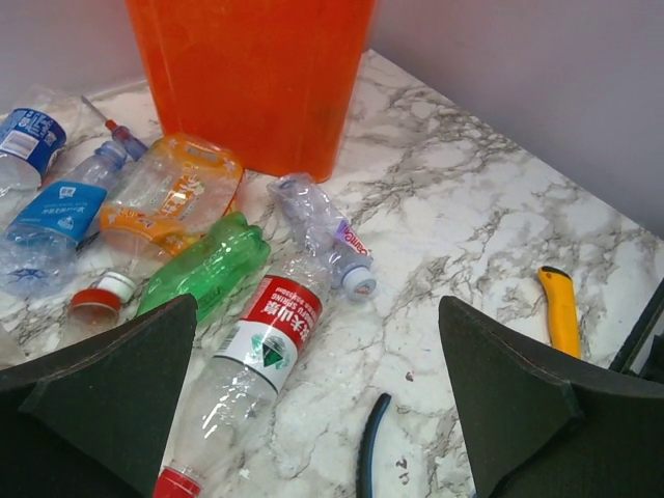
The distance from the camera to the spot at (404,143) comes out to sixty-three centimetres.
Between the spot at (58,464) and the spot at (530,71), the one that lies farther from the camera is the spot at (530,71).
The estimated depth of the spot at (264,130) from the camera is forty-eight centimetres.
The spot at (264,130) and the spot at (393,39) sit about forty-six centimetres from each other.
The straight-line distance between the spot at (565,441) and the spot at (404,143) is sixty centimetres.
